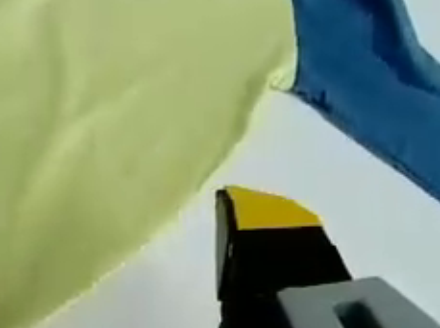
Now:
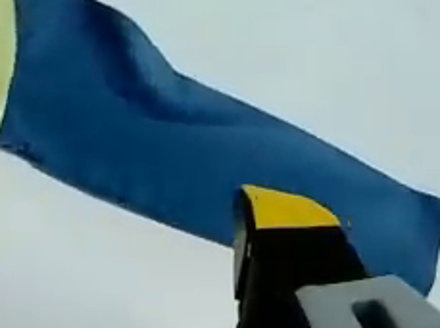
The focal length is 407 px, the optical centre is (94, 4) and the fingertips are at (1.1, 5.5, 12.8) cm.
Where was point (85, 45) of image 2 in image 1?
[348, 3]
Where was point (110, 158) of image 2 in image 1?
[384, 119]
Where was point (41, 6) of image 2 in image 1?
out of view
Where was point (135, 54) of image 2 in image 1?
[398, 18]
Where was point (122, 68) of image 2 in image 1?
[386, 31]
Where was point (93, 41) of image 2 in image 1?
[354, 0]
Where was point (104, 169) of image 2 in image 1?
[382, 130]
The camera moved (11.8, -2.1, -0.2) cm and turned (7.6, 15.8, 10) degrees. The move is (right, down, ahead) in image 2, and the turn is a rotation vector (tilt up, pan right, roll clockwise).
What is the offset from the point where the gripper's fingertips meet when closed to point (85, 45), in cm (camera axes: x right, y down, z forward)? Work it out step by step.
Same point in image 1: (348, 3)
Lens distortion: too large to triangulate
Depth by eye ≈ 29.8 cm
Right of the camera = (x - centre x) × depth / focal length = (85 - 94) × 29.8 / 407 = -0.7 cm
Down from the camera = (y - centre y) × depth / focal length = (45 - 4) × 29.8 / 407 = 3.0 cm
From the fingertips = (right, down, depth) - fingertips = (-0.7, 3.0, 29.8) - (1.1, 5.5, 12.8) = (-1.8, -2.5, 17.0) cm
Between the fingers? no
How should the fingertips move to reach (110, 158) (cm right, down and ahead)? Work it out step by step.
Same point in image 1: (384, 119)
Lens distortion: too large to triangulate
Depth by eye ≈ 22.3 cm
Right of the camera ≈ 0.9 cm
Down from the camera ≈ 8.9 cm
From the fingertips = (right, down, depth) - fingertips = (0.9, 8.9, 22.3) - (1.1, 5.5, 12.8) = (-0.2, 3.4, 9.5) cm
Between the fingers? no
